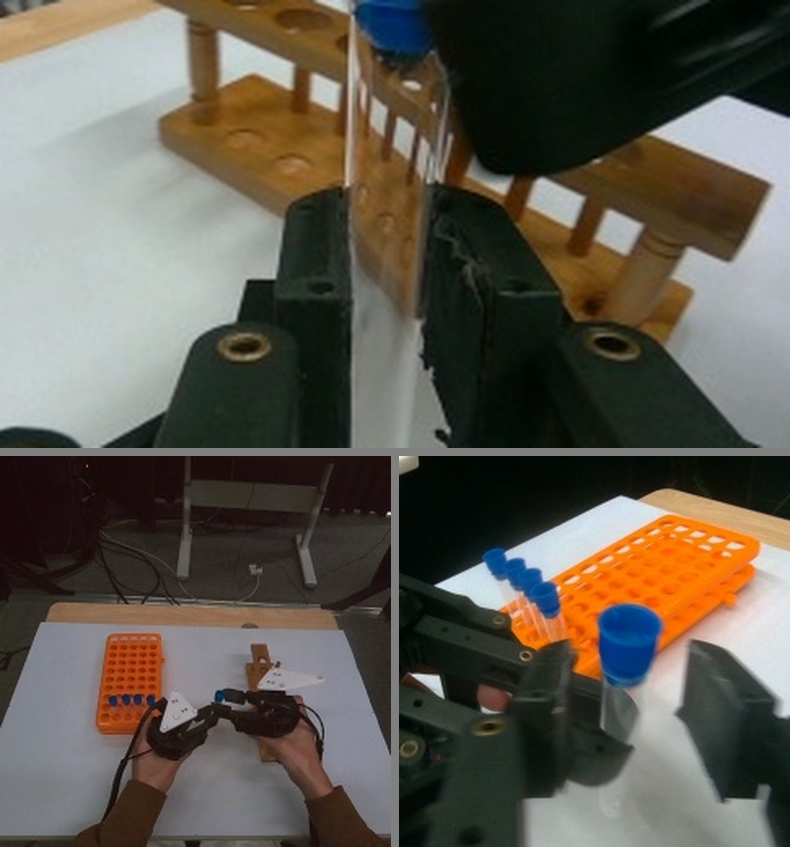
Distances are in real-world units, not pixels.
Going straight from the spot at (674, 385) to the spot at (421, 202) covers 3.4 centimetres.
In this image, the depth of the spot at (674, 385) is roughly 6.8 centimetres.
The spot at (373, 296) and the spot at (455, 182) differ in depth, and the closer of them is the spot at (373, 296).
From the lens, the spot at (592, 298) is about 25.8 centimetres away.
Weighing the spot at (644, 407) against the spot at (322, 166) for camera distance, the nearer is the spot at (644, 407).
